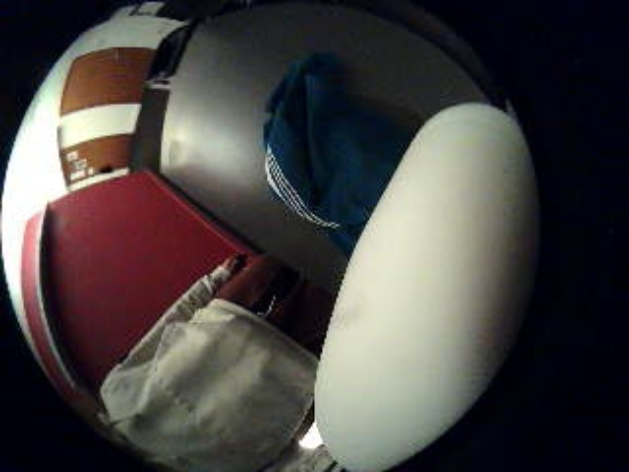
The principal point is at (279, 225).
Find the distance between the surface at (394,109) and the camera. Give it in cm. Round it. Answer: 16cm
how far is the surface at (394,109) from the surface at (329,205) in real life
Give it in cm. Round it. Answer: 20cm
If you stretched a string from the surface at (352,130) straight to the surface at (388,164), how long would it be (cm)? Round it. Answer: 7cm
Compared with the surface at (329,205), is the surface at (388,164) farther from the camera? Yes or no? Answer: no
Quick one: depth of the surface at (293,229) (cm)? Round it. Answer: 33cm
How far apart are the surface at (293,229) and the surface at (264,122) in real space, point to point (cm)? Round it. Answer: 23cm
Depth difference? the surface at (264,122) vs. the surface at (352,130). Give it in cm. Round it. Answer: 8cm
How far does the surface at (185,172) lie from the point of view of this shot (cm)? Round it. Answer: 43cm
